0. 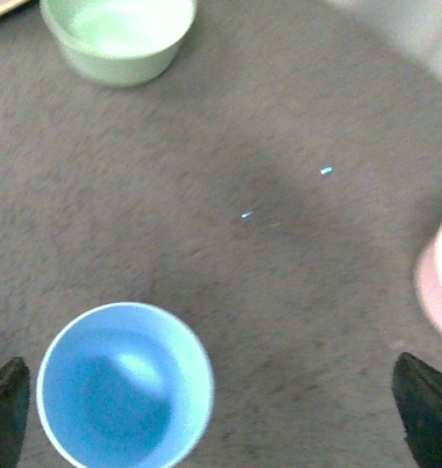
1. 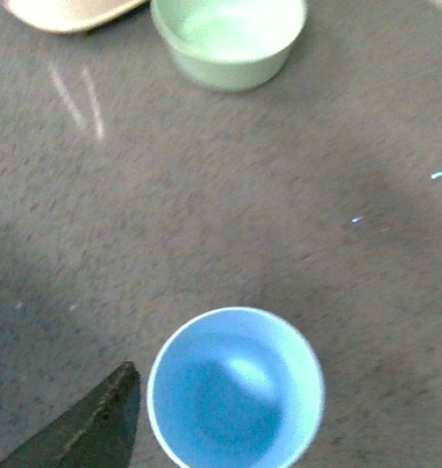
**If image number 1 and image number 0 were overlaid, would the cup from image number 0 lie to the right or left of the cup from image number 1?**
left

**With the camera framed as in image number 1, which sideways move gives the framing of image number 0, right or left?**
right

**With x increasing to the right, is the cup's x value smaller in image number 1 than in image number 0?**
no

